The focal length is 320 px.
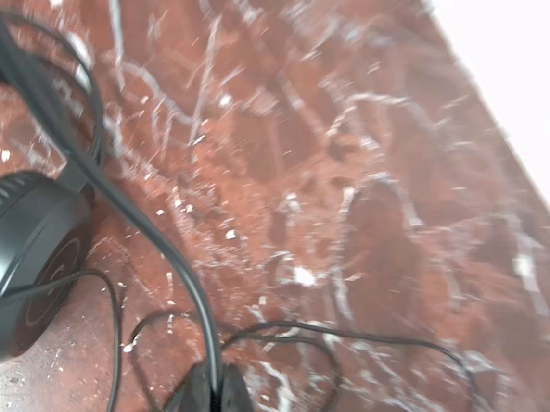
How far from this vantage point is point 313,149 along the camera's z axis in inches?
13.86

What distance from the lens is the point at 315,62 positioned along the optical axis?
383 millimetres

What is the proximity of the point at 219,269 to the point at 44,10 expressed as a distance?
0.27 meters

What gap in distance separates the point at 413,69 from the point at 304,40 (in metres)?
0.16

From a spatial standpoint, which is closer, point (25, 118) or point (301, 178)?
point (25, 118)

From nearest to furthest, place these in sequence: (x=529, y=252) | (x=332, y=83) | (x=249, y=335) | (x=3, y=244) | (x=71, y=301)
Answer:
(x=3, y=244) < (x=71, y=301) < (x=249, y=335) < (x=332, y=83) < (x=529, y=252)

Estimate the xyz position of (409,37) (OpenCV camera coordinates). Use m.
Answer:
(0.172, -0.210, 0.468)

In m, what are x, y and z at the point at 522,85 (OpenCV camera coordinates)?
(0.324, -0.153, 0.507)

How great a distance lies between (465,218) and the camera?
430 millimetres

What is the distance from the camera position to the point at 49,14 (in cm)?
25.2

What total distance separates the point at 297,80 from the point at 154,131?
17.1 centimetres

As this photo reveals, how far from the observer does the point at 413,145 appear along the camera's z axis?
0.42 m

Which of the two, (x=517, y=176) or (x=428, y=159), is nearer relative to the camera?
(x=428, y=159)

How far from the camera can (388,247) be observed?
367mm

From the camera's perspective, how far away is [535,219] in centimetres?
48.8

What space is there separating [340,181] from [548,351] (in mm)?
302

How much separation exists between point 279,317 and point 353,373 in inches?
3.32

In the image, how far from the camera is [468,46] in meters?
0.53

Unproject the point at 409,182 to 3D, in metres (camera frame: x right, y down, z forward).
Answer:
(0.145, -0.025, 0.402)

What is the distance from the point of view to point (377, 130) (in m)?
0.40

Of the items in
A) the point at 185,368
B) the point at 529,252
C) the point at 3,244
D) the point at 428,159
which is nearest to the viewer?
the point at 3,244

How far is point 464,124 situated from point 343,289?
285 millimetres

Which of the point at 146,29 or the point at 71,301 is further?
the point at 146,29
